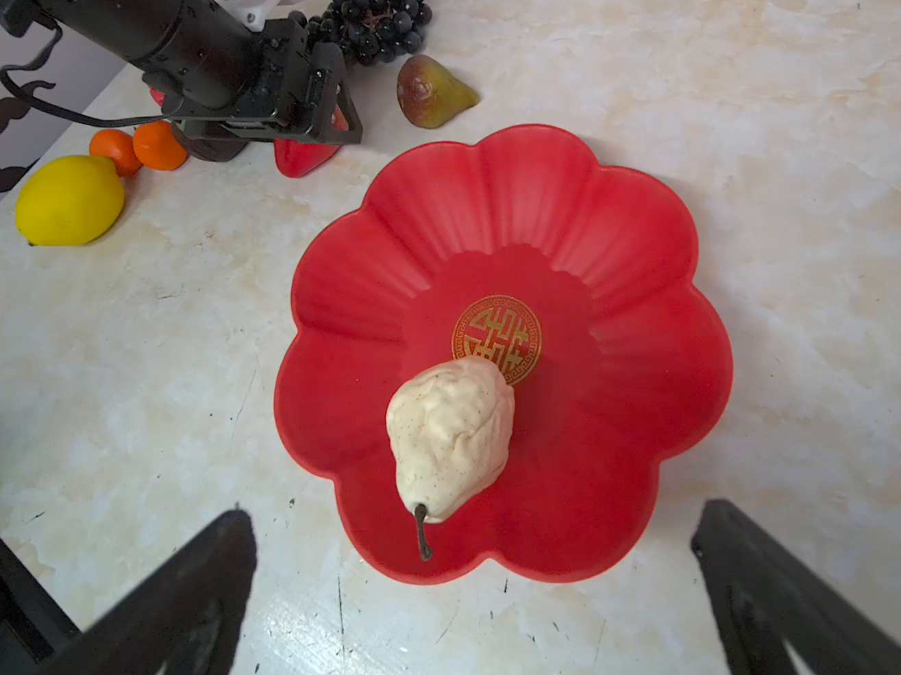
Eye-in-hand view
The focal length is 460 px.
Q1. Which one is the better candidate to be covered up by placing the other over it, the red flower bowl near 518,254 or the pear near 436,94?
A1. The pear.

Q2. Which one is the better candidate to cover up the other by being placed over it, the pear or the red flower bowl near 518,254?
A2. The red flower bowl.

